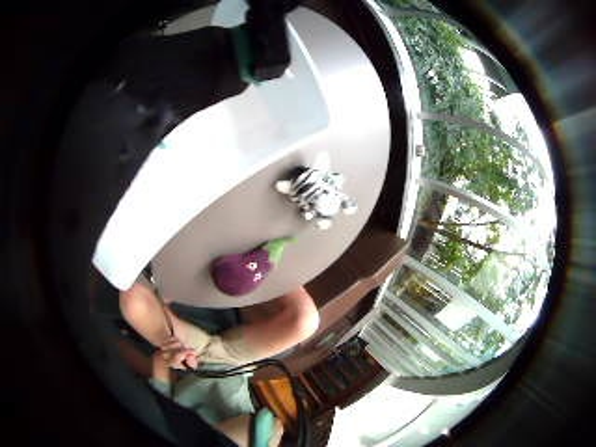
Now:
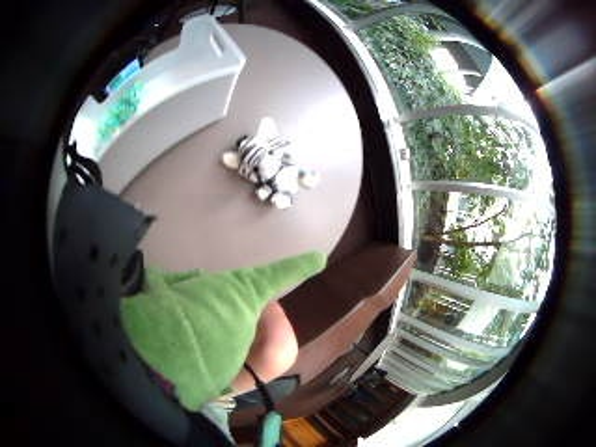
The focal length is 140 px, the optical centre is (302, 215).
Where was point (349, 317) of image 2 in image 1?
[346, 294]
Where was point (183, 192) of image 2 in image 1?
[238, 217]
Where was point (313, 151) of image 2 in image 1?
[350, 171]
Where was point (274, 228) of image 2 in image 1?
[311, 237]
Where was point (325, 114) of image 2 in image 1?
[365, 131]
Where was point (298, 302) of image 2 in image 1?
hidden
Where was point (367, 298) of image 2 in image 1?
[363, 280]
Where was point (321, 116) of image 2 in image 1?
[362, 133]
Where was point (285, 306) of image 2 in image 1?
hidden
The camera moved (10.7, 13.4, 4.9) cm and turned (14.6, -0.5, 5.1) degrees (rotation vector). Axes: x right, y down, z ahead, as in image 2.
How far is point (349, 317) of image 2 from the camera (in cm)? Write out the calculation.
Same point in image 1: (346, 294)
Lens distortion: too large to triangulate
Estimated depth ≈ 64.6 cm
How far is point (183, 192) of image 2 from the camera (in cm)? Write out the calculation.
Same point in image 1: (238, 217)
Lens distortion: too large to triangulate
Estimated depth ≈ 22.4 cm
